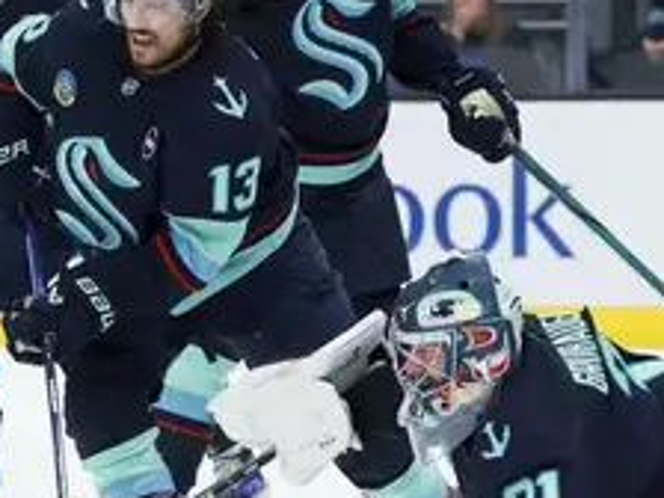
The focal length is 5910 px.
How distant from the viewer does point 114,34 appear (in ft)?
29.2

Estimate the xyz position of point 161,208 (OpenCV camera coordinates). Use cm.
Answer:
(-26, -6, 889)

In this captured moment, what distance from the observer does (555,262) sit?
17.2m

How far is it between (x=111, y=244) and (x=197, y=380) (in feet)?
4.39

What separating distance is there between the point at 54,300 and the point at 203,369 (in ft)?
5.97

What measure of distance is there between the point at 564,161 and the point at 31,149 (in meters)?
7.33

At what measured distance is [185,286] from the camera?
900 centimetres

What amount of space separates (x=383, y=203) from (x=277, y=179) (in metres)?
1.57

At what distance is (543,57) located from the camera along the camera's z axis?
1768 centimetres

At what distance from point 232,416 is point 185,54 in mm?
1068

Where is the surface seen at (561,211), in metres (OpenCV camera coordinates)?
(0.67, -0.11, 17.12)

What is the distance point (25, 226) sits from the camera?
1037 cm

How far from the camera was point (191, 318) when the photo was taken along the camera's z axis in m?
9.19

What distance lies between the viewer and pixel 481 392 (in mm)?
7234

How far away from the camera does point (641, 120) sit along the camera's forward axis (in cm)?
1717

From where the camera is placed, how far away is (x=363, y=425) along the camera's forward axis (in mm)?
8521

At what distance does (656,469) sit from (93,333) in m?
1.29

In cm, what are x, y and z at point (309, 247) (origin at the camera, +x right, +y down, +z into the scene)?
(-4, 0, 947)
